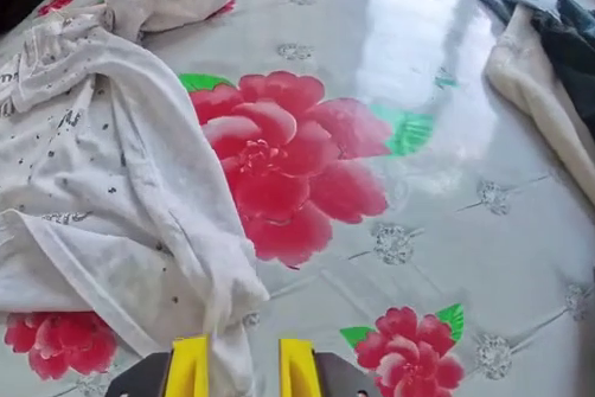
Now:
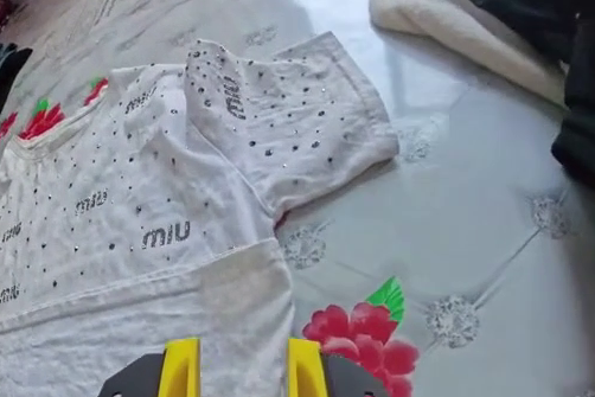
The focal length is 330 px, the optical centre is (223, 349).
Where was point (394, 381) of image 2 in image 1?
[437, 392]
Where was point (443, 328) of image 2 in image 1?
[487, 360]
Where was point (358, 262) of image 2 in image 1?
[434, 278]
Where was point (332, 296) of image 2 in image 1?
[406, 300]
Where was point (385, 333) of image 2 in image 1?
[442, 348]
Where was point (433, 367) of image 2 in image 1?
[469, 390]
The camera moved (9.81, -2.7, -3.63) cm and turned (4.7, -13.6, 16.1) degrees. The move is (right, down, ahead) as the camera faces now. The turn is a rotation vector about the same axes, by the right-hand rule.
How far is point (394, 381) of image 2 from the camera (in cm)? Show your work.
In image 1: (437, 392)
Lens distortion: too large to triangulate
Depth by eye ≈ 20.9 cm
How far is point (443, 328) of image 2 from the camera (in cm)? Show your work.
In image 1: (487, 360)
Lens distortion: too large to triangulate
Depth by eye ≈ 19.9 cm
